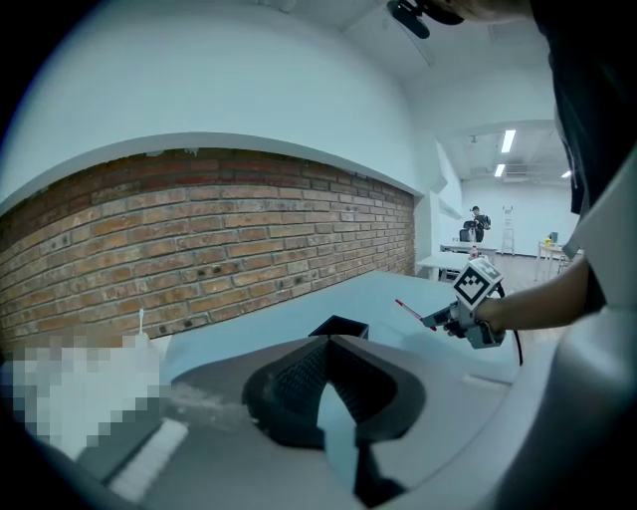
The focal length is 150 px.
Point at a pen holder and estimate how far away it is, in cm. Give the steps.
Position in the image: (339, 325)
Edges: (320, 325), (369, 328)
Apparent span = √((369 − 320)² + (328 − 325)²) = 49 px
Physical span ≈ 9.6 cm
Depth = focal length × physical span ÷ apparent span = 150 × 9.6 ÷ 49 = 29.4 cm
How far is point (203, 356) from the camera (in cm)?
31.1
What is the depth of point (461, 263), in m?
0.976
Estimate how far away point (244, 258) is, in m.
0.544
